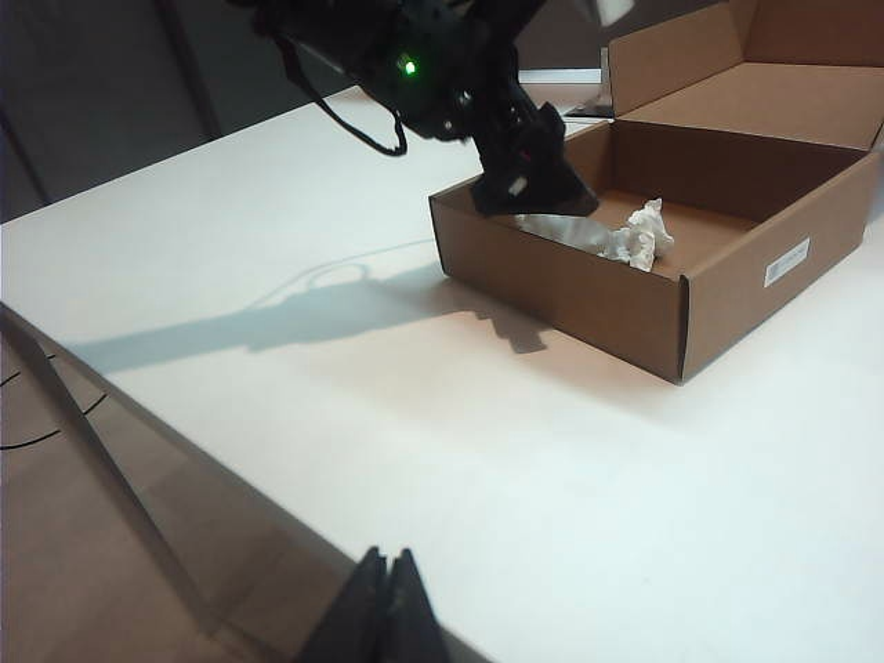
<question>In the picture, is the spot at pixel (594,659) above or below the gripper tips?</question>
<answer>Below.</answer>
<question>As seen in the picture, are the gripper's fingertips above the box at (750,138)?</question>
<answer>No.</answer>
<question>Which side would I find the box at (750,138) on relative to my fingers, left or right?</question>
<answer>Right.</answer>
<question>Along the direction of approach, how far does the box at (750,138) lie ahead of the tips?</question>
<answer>~37.3 centimeters.</answer>
